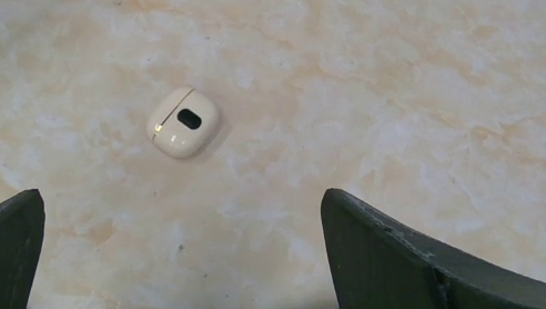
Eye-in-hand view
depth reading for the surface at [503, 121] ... 42.9 cm.
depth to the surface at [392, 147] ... 40.1 cm.
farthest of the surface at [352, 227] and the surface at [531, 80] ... The surface at [531, 80].
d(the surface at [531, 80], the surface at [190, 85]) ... 29.5 cm.
